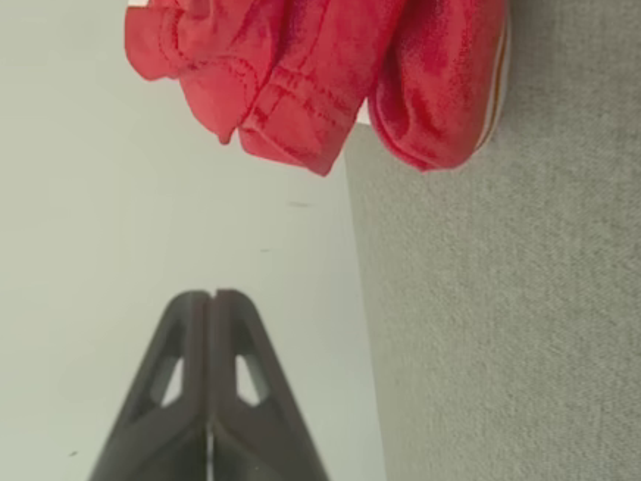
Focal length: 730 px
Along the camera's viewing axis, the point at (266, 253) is 54.9 centimeters out.
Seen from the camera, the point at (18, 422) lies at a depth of 54.9 centimeters.
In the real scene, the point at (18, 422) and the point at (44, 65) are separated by 28.6 centimeters, point to point.
